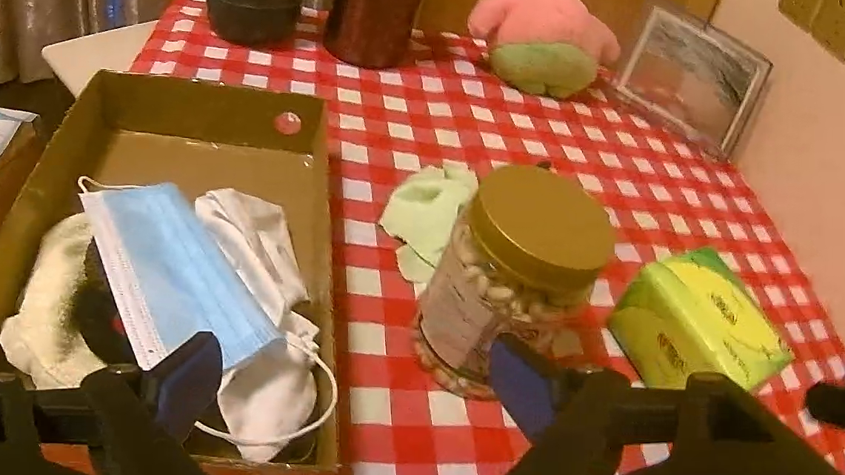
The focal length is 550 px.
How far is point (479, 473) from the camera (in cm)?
32.8
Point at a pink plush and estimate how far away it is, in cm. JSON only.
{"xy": [542, 7], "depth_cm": 66.7}
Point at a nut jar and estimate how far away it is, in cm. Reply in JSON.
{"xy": [521, 261], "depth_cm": 29.8}
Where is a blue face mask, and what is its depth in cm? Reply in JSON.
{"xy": [172, 281], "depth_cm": 31.1}
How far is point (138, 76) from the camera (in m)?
0.468
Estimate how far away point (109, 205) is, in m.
0.351
